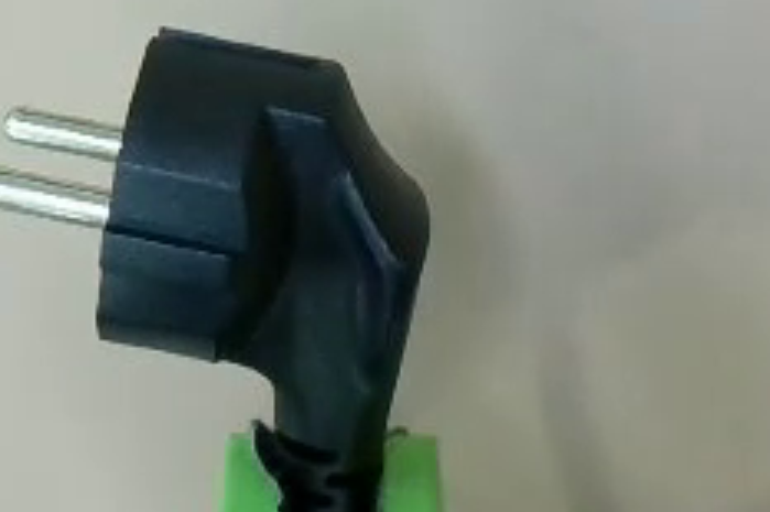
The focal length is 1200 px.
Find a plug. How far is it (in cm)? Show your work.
Position in the image: (266, 236)
Endpoints: (174, 353), (386, 153)
Size in the image = sqrt((386 - 174)**2 + (353 - 153)**2) = 291 px
Real size ~ 2.9 cm
Distance from the camera = focal length * real size / size in the image = 1200 * 2.9 / 291 = 12.0 cm
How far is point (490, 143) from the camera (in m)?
0.202
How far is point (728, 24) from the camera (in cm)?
18.8
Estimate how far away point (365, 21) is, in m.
0.209
